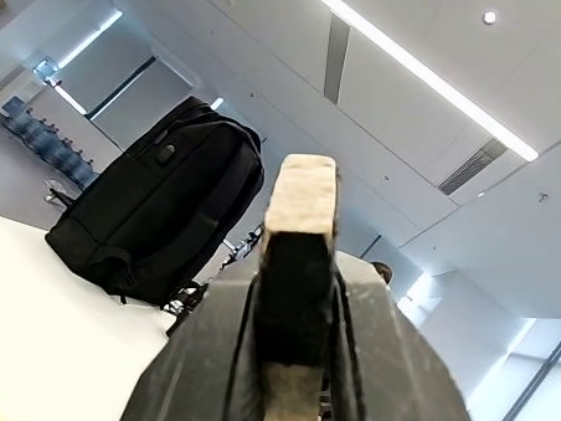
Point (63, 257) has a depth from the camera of 729 millimetres.
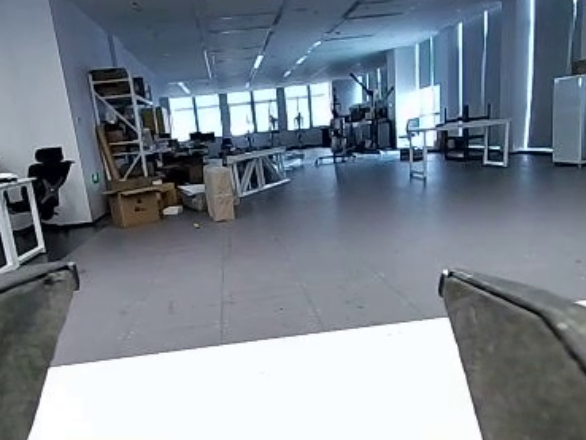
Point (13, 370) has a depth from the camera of 72 millimetres.
